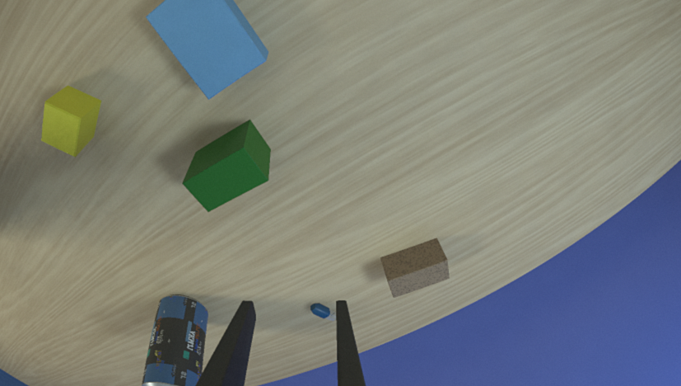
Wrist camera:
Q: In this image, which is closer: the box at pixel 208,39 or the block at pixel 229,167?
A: The box
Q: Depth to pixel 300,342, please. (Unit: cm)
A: 45.1 centimetres
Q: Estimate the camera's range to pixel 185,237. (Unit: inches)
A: 11.8 inches
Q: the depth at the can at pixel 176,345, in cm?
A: 29.6 centimetres
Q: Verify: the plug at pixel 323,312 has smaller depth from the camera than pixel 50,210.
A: No
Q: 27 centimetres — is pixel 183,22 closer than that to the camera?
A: Yes
